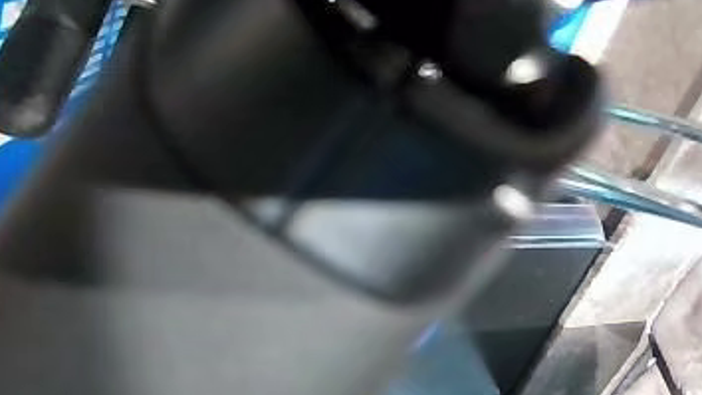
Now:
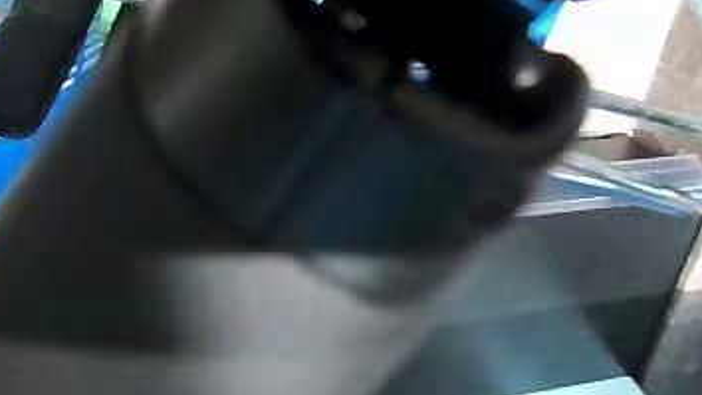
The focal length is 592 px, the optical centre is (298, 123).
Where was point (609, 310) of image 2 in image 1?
[495, 338]
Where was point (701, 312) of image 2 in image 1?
[576, 346]
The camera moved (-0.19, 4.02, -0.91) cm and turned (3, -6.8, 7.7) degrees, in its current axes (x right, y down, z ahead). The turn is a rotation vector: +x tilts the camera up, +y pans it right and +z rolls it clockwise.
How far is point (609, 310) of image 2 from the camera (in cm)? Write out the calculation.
Match in image 1: (495, 338)
Lens distortion: small
Without the rotation = (495, 338) rotated by (-3, 6.8, -7.7) degrees = (613, 350)
Parallax in y = 350 - 310 = 40 px
Pixels from centre = 350 - 123 = 227 px
Depth = (focal length · move down - pixels from centre · move ahead) / parallax = (592 · 4.02 - 227 · (-0.91)) / 40 = (2379.84 - (-206.57)) / 40 = 2586.41 / 40 = 64.7 cm
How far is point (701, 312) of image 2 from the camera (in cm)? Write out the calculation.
Match in image 1: (576, 346)
Lens distortion: small
Without the rotation = (576, 346) rotated by (-3, 6.8, -7.7) degrees = (707, 351)
Parallax in y = 351 - 312 = 39 px
Pixels from centre = 351 - 123 = 228 px
Depth = (focal length · move down - pixels from centre · move ahead) / parallax = (592 · 4.02 - 228 · (-0.91)) / 39 = (2379.84 - (-207.48)) / 39 = 2587.32 / 39 = 66.3 cm
